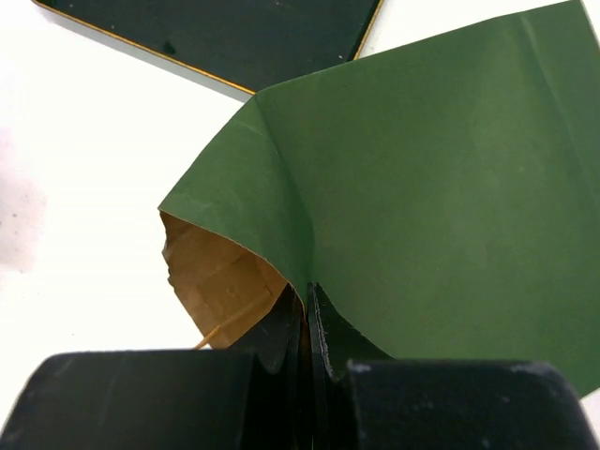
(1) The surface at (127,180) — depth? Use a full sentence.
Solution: From the lens, the surface at (127,180) is about 337 mm away.
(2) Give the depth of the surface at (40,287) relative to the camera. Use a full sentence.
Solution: Seen from the camera, the surface at (40,287) lies at a depth of 332 mm.
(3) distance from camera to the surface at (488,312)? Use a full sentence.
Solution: The camera is separated from the surface at (488,312) by 167 mm.
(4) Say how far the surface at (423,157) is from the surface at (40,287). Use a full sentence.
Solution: The segment joining the surface at (423,157) and the surface at (40,287) has a length of 350 mm.
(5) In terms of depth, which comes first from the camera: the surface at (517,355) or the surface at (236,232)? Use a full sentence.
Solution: Between the surface at (517,355) and the surface at (236,232), the one more in the foreground is the surface at (236,232).
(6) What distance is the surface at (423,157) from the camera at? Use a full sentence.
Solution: The surface at (423,157) has a depth from the camera of 160 mm.
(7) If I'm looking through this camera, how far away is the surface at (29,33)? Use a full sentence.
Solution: In camera coordinates, the surface at (29,33) has a depth of 350 mm.
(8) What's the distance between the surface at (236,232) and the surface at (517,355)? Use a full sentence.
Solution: A straight line from the surface at (236,232) to the surface at (517,355) would be 149 mm long.
